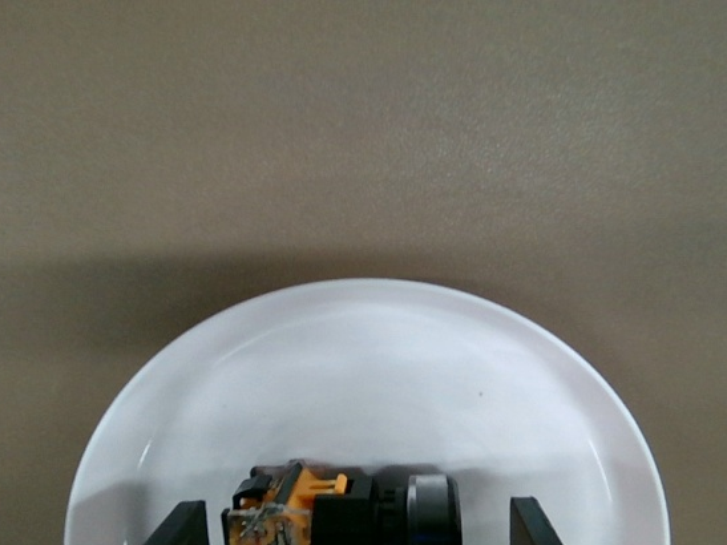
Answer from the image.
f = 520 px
1. alignment move for the white plate located at (363, 398)?
A) right 2 millimetres; down 35 millimetres
B) right 2 millimetres; up 35 millimetres
B
2. fingers to the orange switch located at (343, 543) how far
A) 24 millimetres
B) 34 millimetres
A
3. Along the viewing direction, how far away is the white plate located at (363, 398)?
A) 234 millimetres
B) 164 millimetres
B
